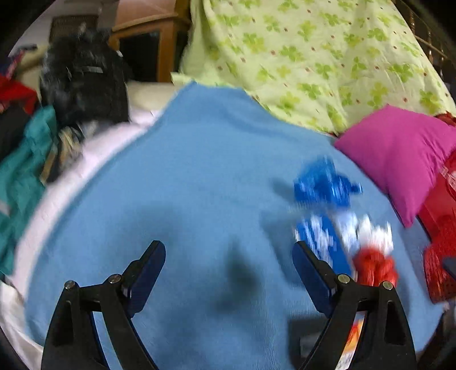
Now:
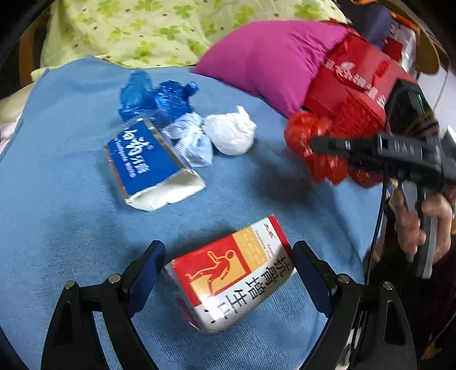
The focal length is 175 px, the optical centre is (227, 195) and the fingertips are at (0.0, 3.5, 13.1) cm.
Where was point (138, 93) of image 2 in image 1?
[314, 175]
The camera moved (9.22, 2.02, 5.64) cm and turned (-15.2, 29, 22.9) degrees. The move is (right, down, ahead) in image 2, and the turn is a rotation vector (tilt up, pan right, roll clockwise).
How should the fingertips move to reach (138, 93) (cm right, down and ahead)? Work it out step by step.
Match in image 1: (314, 175)
Lens distortion: too large to triangulate
Depth by eye ≈ 16.5 cm
Right of the camera ≈ -10.8 cm
Down from the camera ≈ -12.4 cm
From the fingertips = (right, down, depth) - fingertips = (-10.8, -12.4, 16.5) - (0.0, 3.5, 13.1) = (-10.8, -15.9, 3.4) cm
Would the fingertips close on that exact spot? no
